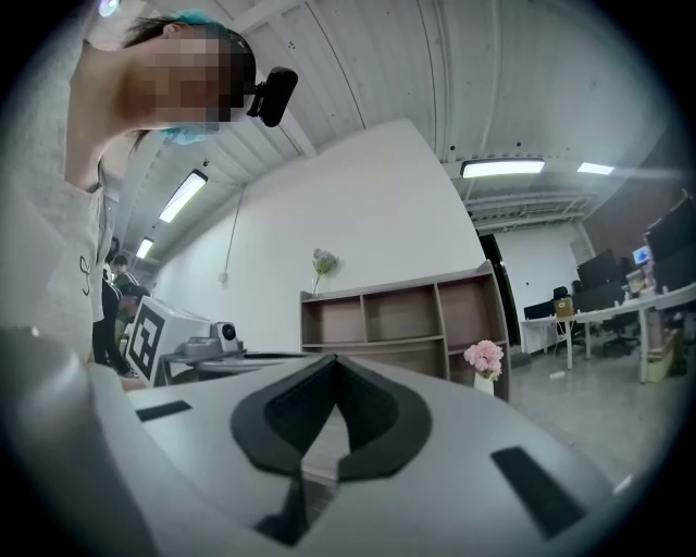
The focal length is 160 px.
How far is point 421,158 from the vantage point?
93.4 cm

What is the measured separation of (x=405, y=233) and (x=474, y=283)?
434mm

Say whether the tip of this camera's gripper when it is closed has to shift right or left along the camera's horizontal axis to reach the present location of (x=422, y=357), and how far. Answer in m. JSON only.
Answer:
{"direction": "right", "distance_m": 0.373}

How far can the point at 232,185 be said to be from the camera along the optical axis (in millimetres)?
1661

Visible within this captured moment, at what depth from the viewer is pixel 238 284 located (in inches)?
48.16

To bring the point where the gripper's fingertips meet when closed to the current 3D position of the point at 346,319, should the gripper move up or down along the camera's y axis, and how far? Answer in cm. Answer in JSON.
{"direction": "down", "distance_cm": 15.9}

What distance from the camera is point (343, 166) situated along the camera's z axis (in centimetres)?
115.4

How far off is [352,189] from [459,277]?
0.870 m

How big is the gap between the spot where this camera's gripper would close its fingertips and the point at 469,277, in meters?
0.691

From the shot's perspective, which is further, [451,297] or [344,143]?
[344,143]

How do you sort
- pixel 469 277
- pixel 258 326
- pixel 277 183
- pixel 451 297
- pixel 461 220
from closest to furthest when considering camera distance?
1. pixel 469 277
2. pixel 451 297
3. pixel 461 220
4. pixel 258 326
5. pixel 277 183

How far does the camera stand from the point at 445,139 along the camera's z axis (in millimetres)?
1282

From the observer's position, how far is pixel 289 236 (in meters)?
1.141

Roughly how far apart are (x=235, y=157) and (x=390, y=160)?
160.1 cm

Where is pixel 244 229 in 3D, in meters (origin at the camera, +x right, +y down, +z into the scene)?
(-0.916, -0.464, 1.402)

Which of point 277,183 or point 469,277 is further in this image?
point 277,183

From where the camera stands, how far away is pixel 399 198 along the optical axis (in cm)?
91.2

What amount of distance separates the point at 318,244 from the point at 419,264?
2.009 ft

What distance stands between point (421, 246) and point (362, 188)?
564mm

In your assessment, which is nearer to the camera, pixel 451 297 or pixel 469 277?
pixel 469 277

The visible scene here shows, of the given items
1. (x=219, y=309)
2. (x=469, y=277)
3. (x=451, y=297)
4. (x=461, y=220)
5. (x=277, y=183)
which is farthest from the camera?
(x=277, y=183)

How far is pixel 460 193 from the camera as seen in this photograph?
6.566 ft

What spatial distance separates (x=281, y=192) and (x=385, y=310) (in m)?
1.330

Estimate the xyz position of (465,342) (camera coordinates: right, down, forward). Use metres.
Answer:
(0.557, 0.287, 0.601)

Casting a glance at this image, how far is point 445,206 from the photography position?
80.0 cm

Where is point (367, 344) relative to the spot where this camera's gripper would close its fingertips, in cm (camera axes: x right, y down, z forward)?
(11.3, 21.5, 52.3)

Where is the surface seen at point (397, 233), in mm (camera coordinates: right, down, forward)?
(313, -244, 861)
